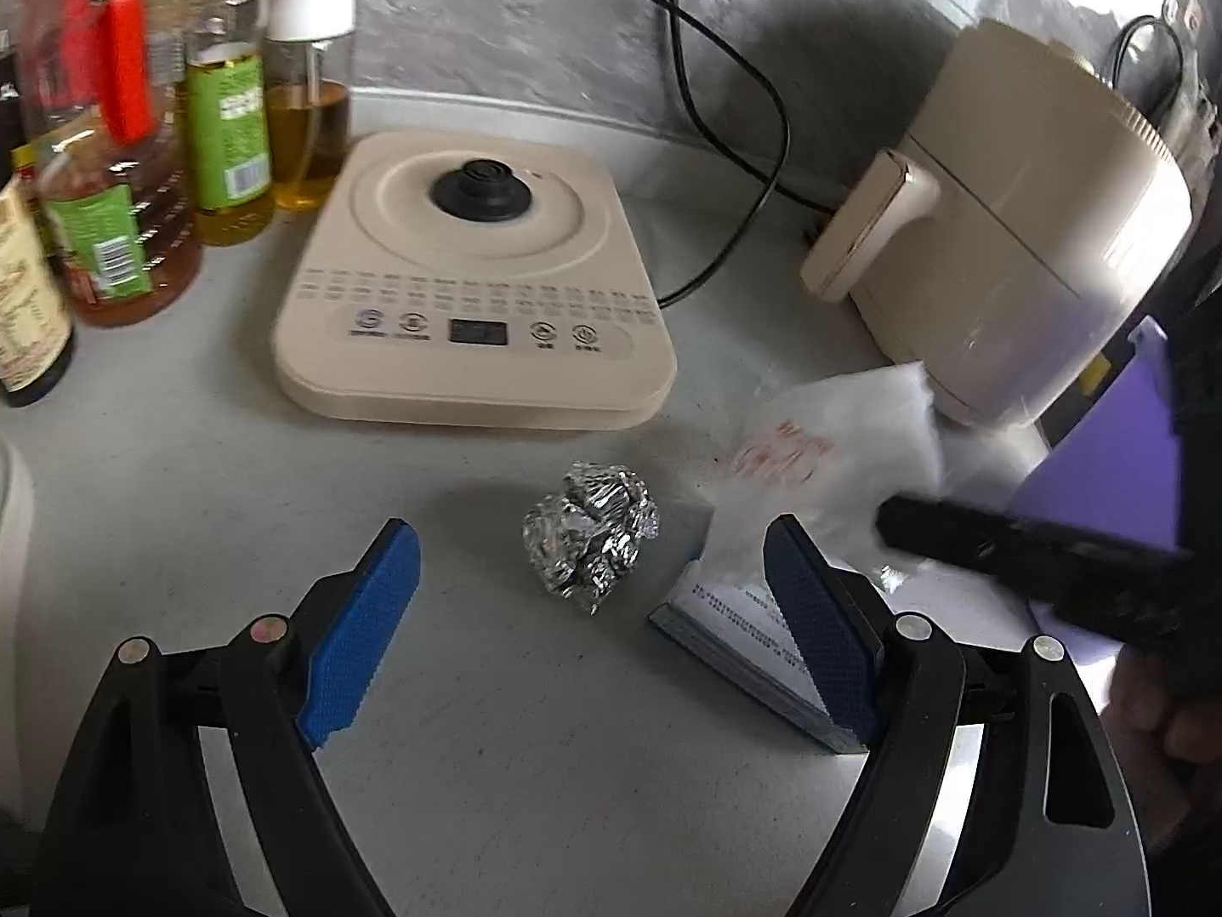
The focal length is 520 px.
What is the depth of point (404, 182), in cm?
26.6
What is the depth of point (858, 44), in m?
0.30
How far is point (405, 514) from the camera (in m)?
0.18
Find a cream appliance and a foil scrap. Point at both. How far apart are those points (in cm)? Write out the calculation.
Cream appliance: at (468, 280), depth ≈ 22.7 cm
Foil scrap: at (582, 538), depth ≈ 15.0 cm
Difference across the image ≈ 10.6 cm
Depth difference = 22.7 − 15.0 = 7.7 cm
Total distance = √(difference across the image² + depth difference²) = √(10.6² + 7.7²) = 13.1 cm
